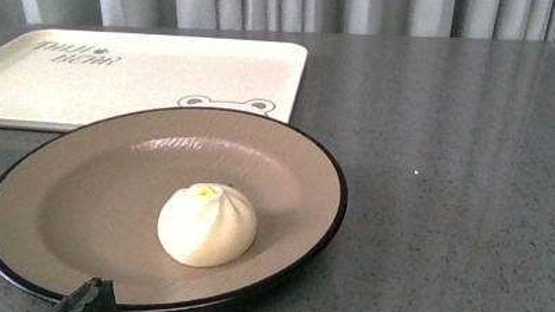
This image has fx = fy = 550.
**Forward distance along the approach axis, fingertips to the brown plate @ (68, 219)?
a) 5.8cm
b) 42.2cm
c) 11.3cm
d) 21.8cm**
d) 21.8cm

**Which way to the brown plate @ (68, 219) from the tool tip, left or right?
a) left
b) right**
a) left

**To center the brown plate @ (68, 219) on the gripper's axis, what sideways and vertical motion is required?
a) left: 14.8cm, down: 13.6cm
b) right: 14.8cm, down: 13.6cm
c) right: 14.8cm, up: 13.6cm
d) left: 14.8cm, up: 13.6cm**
a) left: 14.8cm, down: 13.6cm

